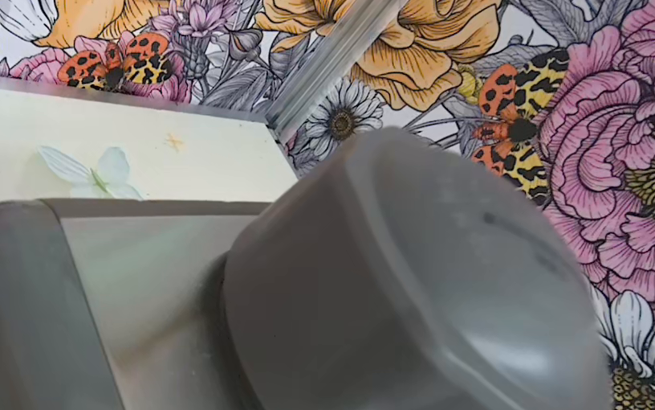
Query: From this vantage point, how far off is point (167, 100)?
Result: Approximately 73.4 cm
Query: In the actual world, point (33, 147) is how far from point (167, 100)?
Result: Approximately 26.6 cm
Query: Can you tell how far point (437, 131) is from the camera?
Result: Approximately 78.7 cm
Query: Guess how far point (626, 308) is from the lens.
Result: Approximately 67.0 cm
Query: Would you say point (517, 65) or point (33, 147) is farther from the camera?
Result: Point (517, 65)
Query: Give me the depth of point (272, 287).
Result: Approximately 11.6 cm
